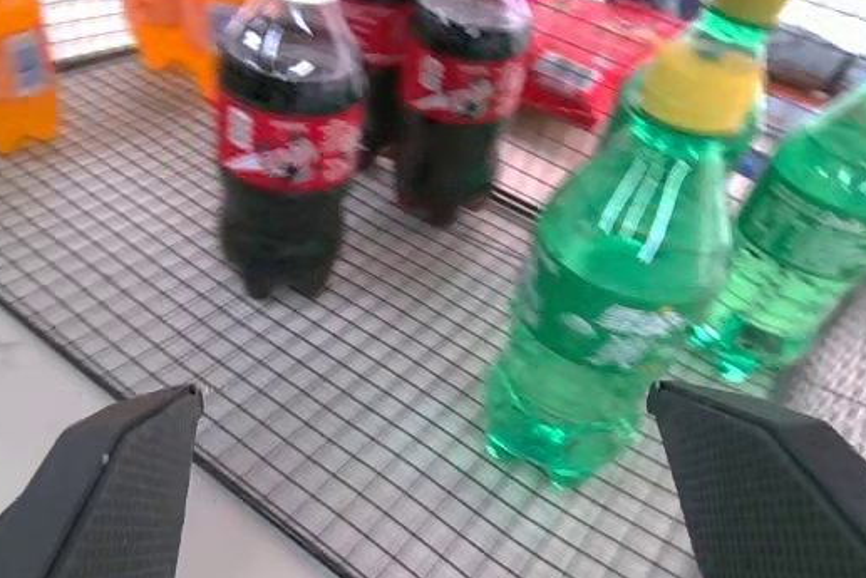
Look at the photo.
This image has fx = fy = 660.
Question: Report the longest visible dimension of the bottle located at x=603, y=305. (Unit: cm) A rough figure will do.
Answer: Approximately 15 cm.

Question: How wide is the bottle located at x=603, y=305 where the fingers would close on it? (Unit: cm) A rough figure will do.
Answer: My estimate is 6 cm.

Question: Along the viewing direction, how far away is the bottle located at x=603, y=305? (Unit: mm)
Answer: About 194 mm.

